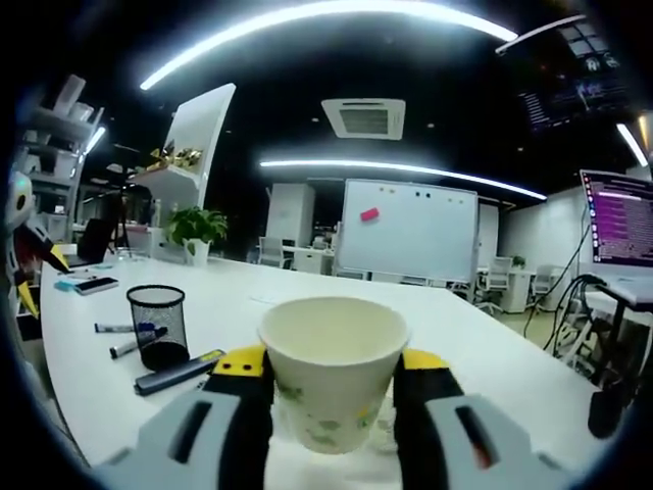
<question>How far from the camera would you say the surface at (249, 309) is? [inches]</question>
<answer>19.0 in</answer>
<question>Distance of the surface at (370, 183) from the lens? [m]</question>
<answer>1.359 m</answer>
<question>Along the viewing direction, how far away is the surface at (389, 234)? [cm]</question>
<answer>131.9 cm</answer>
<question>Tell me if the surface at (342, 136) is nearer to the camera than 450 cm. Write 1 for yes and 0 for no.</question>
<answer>1</answer>
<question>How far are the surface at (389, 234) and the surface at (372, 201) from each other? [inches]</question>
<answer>9.2 in</answer>
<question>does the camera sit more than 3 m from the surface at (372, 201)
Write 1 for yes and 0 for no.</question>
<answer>0</answer>
